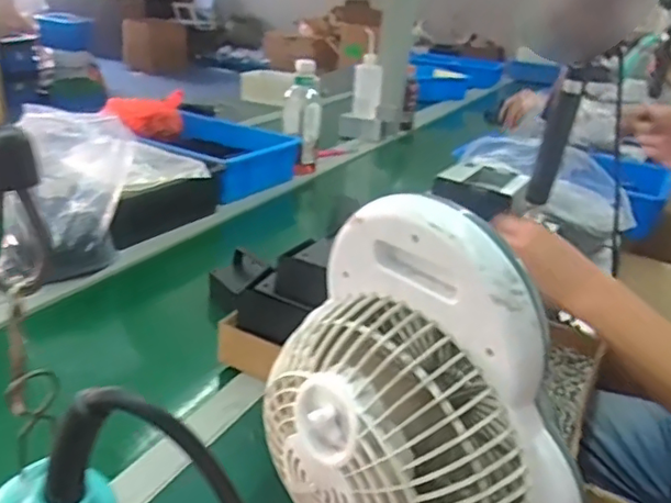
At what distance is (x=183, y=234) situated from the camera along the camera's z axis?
1.081 meters

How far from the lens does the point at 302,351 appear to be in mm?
462

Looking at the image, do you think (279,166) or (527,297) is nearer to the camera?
(527,297)

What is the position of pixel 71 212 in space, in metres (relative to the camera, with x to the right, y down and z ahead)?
(-0.366, -0.054, 0.872)

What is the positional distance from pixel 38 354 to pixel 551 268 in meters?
0.683

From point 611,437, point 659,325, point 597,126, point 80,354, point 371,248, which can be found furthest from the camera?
point 597,126

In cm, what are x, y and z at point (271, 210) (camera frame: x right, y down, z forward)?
(-14.2, -9.1, 141.3)

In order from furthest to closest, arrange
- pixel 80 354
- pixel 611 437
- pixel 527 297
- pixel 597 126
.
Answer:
pixel 597 126, pixel 611 437, pixel 80 354, pixel 527 297

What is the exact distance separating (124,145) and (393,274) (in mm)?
620

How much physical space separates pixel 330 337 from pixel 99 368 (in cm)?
62.4

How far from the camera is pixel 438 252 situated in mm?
405

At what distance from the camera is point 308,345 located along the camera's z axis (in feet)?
1.513

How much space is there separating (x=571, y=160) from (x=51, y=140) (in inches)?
35.07

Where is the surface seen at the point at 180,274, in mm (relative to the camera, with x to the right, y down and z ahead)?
(-300, 44, 1226)

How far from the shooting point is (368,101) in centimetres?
183.9

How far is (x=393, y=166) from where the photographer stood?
1.957m

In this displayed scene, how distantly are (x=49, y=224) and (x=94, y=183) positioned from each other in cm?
9.7

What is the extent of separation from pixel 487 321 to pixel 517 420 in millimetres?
66

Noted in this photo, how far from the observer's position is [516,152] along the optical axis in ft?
3.938

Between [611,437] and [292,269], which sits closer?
[292,269]

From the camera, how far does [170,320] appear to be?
4.020ft

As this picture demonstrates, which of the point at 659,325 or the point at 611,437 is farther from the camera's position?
the point at 611,437

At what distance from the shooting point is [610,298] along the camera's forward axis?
66.5 cm
